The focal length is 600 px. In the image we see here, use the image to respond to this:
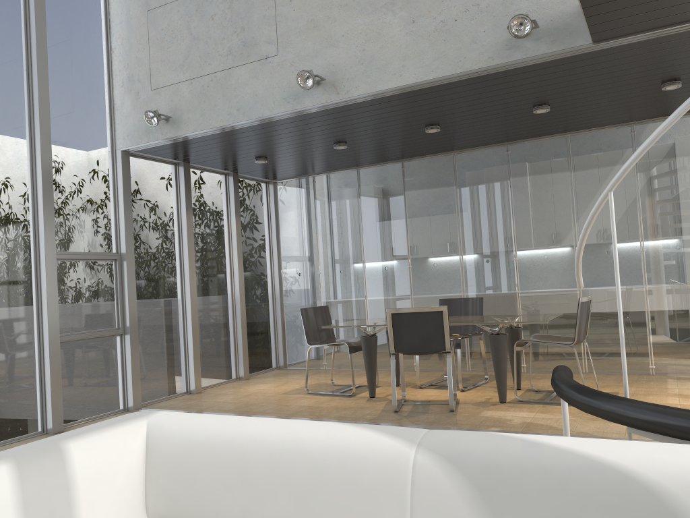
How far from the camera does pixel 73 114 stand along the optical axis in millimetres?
5847

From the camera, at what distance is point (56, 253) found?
5.44 m

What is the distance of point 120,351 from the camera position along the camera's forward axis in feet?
20.1

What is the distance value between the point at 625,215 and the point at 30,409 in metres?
6.17

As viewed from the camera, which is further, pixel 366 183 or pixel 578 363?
pixel 366 183

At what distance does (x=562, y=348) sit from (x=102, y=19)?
613 cm

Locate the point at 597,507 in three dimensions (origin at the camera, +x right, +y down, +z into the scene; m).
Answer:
(0.62, 0.61, 1.46)

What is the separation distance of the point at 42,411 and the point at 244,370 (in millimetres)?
2784

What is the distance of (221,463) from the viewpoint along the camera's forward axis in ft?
6.58

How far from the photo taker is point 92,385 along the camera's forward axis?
581 cm

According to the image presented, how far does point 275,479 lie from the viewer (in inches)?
74.5

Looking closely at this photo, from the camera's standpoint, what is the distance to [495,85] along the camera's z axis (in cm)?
486

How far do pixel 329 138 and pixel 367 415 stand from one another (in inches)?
113

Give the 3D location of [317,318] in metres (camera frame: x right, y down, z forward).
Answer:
(-0.32, 0.67, 6.78)

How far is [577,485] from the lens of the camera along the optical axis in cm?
149

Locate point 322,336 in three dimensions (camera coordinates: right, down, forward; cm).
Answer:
(-26, 88, 677)

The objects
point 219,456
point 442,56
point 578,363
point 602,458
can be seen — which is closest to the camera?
point 602,458

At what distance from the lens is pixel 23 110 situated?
17.6 ft

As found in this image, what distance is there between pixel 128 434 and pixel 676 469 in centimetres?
176

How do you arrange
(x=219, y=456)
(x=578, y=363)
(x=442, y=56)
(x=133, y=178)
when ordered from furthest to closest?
(x=133, y=178) > (x=578, y=363) > (x=442, y=56) > (x=219, y=456)

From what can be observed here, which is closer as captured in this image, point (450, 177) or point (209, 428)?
point (209, 428)

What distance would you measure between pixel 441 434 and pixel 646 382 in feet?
16.4

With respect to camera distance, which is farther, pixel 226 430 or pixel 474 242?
pixel 474 242
